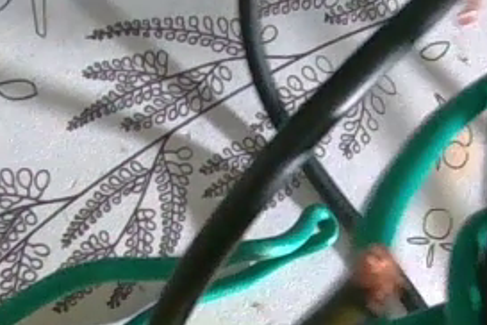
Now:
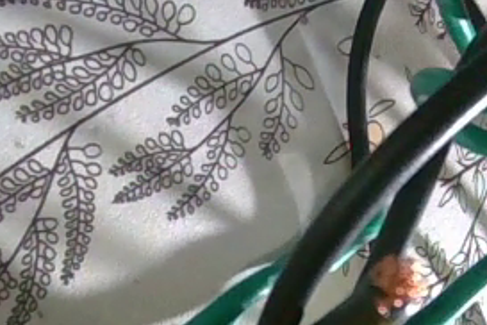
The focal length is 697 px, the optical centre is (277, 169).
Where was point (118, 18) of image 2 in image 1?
[207, 41]
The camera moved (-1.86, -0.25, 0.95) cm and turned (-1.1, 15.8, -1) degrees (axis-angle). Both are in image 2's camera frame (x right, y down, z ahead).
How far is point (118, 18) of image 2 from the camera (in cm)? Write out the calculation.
Match in image 1: (207, 41)
Lens distortion: small
Corrected for the turn = (207, 41) rotated by (1.1, -15.8, 1) degrees = (4, 15)
Shift in x = 4 - 118 = -114 px
Pixels from centre = 4 - 277 = -273 px
Depth = (focal length * move right - pixels from centre * move ahead) / shift = (697 * (-1.86) - (-273) * 0.95) / (-114) = (-1296.42 - (-259.35)) / (-114) = -1037.07 / (-114) = 9.1 cm
